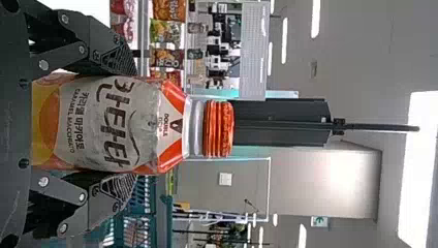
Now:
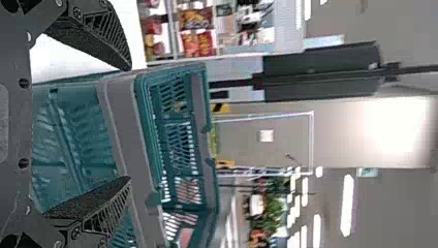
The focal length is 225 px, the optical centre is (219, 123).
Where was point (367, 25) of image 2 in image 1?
[318, 86]
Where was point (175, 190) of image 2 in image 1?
[122, 232]
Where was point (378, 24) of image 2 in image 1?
[326, 86]
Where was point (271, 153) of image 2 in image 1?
[229, 197]
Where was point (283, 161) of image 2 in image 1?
[241, 207]
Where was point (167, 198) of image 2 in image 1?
[111, 241]
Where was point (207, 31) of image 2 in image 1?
[176, 70]
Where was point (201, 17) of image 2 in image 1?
[173, 57]
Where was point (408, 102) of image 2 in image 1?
[352, 156]
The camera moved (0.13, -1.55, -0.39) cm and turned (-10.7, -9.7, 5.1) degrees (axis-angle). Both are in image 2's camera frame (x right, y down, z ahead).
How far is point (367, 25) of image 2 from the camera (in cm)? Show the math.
Match in image 1: (318, 86)
Lens distortion: small
Without the rotation = (318, 86) rotated by (10.7, 9.7, -5.1) degrees = (369, 23)
Shift in x = 369 - 367 = 2 px, too small to triangulate
Estimated depth: about 326.2 cm
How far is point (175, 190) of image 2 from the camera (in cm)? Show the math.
Match in image 1: (122, 232)
Lens distortion: small
Without the rotation = (122, 232) rotated by (10.7, 9.7, -5.1) degrees = (176, 185)
Shift in y = 185 - 190 = -5 px, too small to triangulate
Estimated depth: about 67.4 cm
